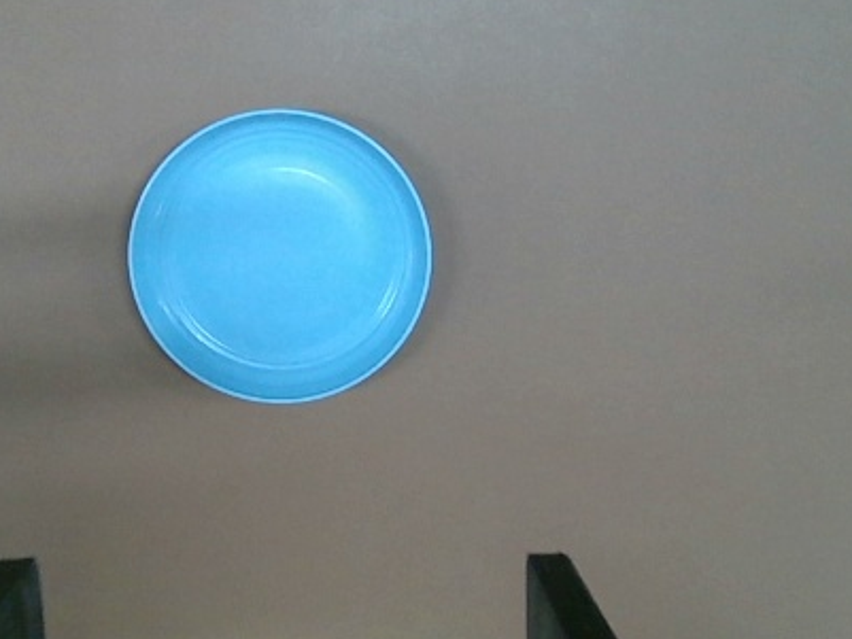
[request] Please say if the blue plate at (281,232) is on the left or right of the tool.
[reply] Left, judging by the image.
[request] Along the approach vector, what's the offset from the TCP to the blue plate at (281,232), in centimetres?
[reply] Close to 39.5 centimetres.
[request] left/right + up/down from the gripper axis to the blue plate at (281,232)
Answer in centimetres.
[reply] Move 2.5 centimetres to the left and 3.9 centimetres up.
